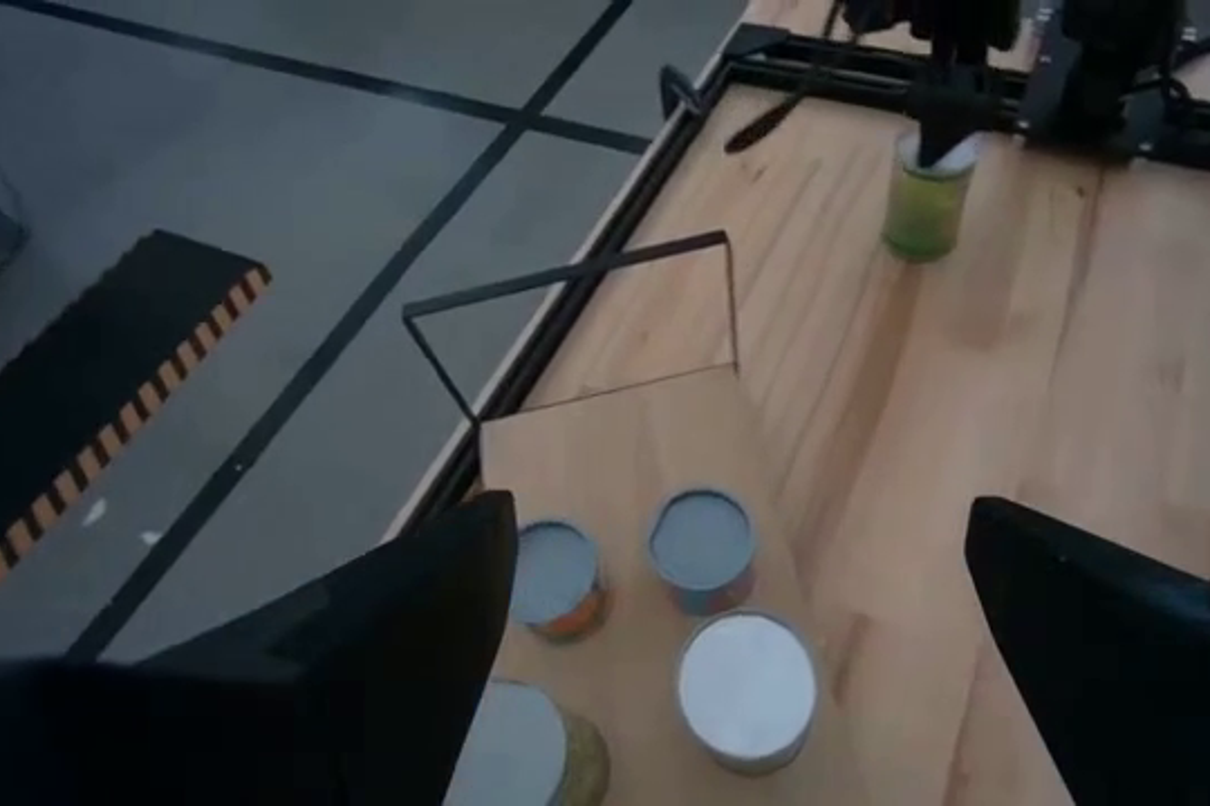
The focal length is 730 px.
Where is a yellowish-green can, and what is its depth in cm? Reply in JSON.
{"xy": [928, 189], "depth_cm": 57.9}
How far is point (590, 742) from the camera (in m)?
0.384
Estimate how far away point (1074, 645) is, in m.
0.084
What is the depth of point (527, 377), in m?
0.611
